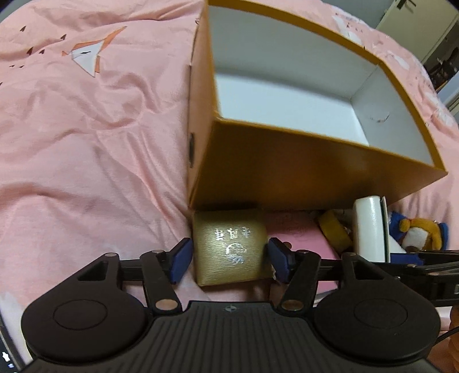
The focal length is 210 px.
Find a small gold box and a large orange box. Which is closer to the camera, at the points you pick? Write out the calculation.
Small gold box: at (229, 246), depth ≈ 14.3 cm
Large orange box: at (315, 160), depth ≈ 11.5 cm
Comparison: 11.5 < 14.3
Answer: large orange box
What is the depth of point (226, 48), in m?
0.229
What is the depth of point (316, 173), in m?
0.131
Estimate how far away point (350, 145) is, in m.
0.102
